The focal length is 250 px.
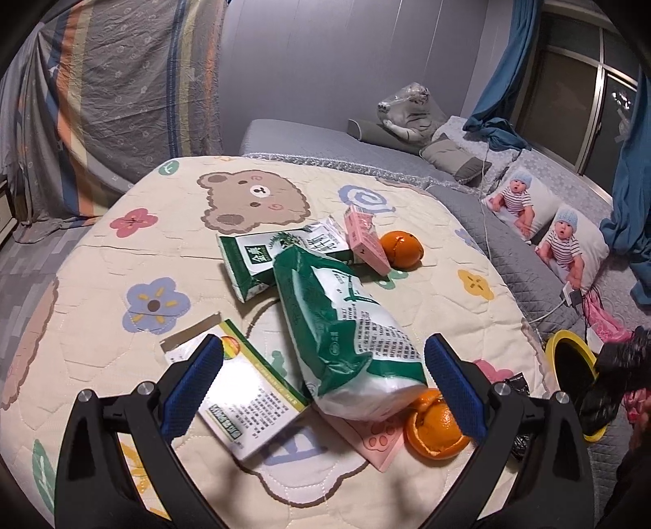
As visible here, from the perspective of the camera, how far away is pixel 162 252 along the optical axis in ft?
0.872

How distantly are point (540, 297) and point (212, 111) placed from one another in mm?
1835

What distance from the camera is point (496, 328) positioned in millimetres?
272

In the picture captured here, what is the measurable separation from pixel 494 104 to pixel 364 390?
2085 millimetres

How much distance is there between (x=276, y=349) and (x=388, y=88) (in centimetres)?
221.0

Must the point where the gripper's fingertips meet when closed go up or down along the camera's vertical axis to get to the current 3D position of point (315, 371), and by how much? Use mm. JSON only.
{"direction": "down", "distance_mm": 25}

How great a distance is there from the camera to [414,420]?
6.22 inches

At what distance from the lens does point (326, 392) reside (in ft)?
0.397

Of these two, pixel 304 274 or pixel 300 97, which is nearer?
pixel 304 274

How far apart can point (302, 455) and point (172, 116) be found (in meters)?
1.546

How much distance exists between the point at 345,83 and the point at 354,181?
5.310 ft

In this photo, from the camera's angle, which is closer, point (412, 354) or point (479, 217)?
point (412, 354)

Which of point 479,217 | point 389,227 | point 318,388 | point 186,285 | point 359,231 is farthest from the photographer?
point 479,217

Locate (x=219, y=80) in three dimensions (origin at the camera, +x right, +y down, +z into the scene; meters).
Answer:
(-0.779, -1.347, 1.337)

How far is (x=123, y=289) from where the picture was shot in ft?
0.689

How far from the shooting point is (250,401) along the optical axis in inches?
5.71

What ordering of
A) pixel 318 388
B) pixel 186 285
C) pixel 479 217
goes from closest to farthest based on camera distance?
1. pixel 318 388
2. pixel 186 285
3. pixel 479 217

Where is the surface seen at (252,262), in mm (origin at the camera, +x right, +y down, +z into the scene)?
(-76, -2, 249)

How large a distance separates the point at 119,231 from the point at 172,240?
10.2 centimetres

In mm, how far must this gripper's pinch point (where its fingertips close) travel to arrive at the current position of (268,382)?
69

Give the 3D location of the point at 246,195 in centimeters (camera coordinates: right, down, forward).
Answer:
(-13.7, -11.9, 40.7)

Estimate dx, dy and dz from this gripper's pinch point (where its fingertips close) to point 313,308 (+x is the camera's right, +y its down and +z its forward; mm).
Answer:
(-8, -6, 32)

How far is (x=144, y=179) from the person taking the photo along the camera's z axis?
1.332 ft

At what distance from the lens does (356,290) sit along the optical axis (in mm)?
209

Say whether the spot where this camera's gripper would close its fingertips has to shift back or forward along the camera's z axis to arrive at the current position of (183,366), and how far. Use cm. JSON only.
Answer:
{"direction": "back", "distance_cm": 5.3}

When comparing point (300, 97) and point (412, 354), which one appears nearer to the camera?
point (412, 354)

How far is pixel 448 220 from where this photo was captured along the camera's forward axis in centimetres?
49.0
